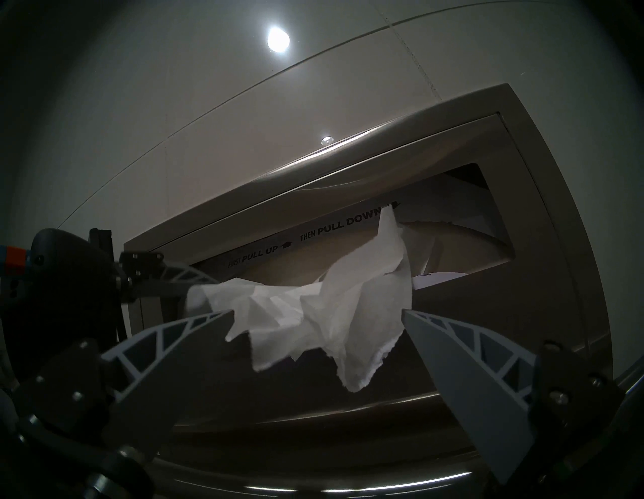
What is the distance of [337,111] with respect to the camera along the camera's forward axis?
0.223m

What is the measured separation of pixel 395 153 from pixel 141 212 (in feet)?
0.996

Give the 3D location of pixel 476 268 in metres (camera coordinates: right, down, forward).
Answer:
(0.131, 0.017, 0.191)

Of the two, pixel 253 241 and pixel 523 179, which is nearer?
pixel 523 179

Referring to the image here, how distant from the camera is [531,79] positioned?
16.8 centimetres

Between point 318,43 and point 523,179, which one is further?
point 318,43

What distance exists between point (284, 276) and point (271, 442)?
0.153 m

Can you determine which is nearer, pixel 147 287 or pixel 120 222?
pixel 147 287

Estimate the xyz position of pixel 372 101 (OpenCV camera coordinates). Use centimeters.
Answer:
(5.0, -13.4, 21.3)

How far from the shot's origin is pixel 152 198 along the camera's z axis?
0.284m

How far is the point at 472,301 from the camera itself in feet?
0.516

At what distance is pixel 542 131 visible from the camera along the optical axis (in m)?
0.162

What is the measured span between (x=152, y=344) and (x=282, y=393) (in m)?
0.157

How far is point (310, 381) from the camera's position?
192 millimetres

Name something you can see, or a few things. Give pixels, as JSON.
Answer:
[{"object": "cover", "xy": [325, 313]}]

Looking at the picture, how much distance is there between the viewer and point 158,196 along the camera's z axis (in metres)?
0.281

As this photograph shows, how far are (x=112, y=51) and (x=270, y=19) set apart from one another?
539 mm

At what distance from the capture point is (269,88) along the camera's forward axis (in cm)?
25.3
